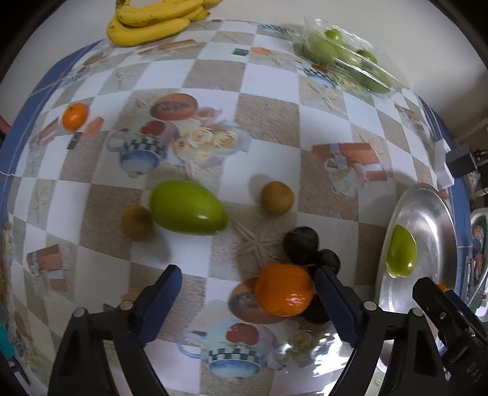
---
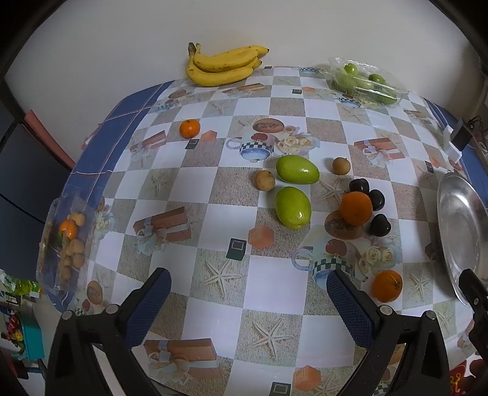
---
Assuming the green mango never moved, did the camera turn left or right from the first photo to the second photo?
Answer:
Left.
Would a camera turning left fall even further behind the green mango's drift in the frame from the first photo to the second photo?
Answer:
Yes.
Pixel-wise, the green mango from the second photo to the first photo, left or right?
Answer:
Left.
